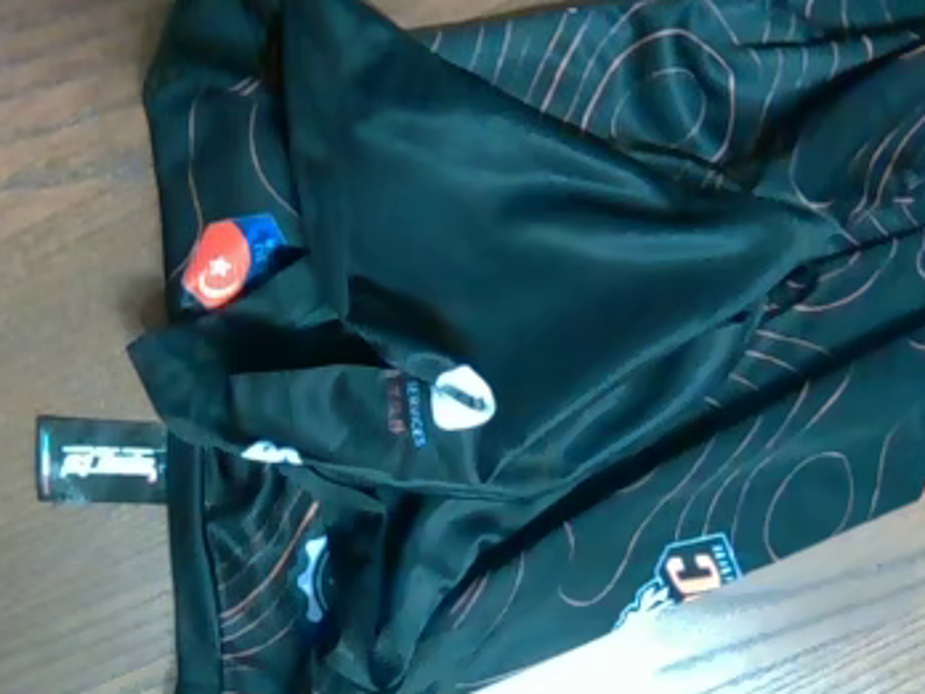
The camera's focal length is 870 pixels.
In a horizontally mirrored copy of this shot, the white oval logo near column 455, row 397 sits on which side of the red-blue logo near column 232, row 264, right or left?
Left
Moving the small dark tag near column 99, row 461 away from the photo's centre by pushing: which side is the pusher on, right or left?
Right
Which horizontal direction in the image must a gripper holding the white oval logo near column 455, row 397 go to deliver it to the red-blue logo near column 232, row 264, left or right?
Left
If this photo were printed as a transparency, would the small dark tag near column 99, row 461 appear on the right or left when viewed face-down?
Right
